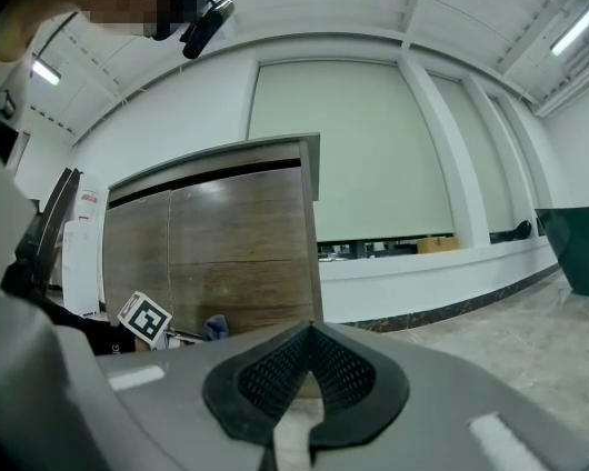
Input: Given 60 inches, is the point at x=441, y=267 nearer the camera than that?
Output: yes
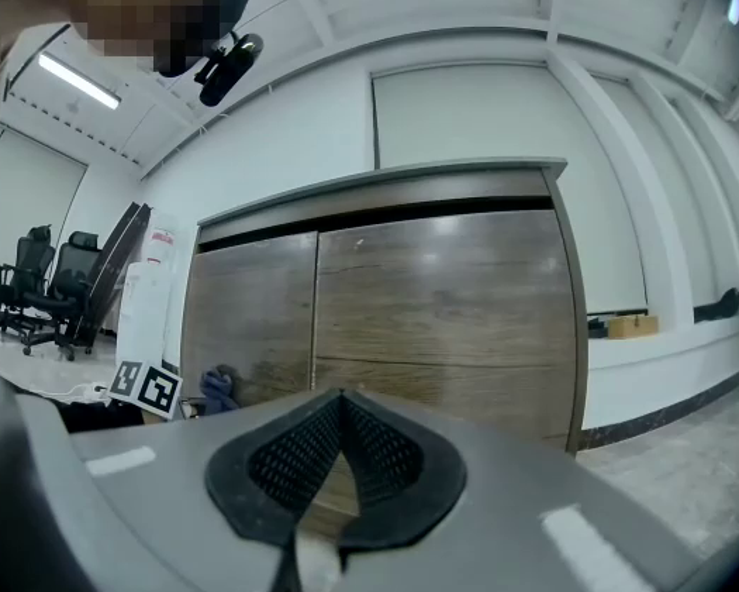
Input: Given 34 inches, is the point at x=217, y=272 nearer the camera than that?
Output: yes
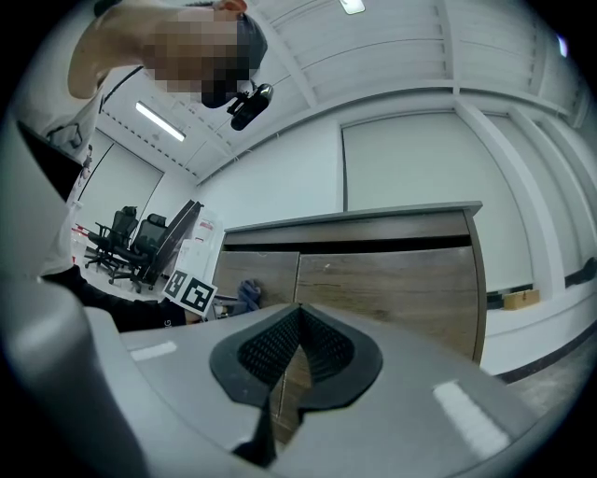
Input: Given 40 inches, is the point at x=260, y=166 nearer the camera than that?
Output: no
